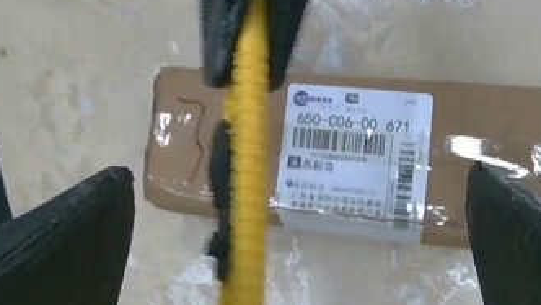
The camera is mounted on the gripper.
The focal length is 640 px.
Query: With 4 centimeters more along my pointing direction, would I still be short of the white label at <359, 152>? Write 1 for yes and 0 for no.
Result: 1
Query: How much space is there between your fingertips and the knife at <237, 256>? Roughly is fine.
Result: around 2 centimeters
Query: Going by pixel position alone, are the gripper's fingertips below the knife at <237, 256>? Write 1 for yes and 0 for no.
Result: 0
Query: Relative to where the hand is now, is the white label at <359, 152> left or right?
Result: right
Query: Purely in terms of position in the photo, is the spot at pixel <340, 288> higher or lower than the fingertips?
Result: lower
